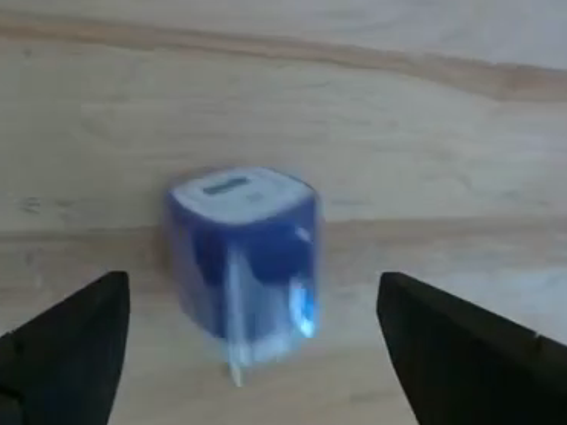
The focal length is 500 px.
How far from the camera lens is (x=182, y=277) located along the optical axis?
0.370 ft

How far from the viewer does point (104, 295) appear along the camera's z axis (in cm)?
8.7

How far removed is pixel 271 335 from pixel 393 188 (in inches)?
2.54

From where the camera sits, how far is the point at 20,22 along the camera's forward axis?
0.090 m

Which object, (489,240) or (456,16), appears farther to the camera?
(489,240)

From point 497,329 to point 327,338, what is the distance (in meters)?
0.088

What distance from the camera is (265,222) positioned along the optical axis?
0.100 metres

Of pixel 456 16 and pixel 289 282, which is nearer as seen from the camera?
pixel 289 282

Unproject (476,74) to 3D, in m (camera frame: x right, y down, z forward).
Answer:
(0.052, -0.038, 0.145)

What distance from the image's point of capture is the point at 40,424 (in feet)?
0.200

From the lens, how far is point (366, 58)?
0.128 m

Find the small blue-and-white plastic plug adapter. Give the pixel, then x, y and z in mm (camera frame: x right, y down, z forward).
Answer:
(245, 277), at (-8, 13, 100)

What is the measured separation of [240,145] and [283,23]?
3.0cm

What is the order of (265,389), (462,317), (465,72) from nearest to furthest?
(462,317) < (465,72) < (265,389)

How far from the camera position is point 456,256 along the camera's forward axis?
0.576 feet

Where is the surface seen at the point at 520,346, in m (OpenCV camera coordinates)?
(0.034, 0.019, 0.077)

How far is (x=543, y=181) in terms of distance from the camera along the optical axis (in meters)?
0.177
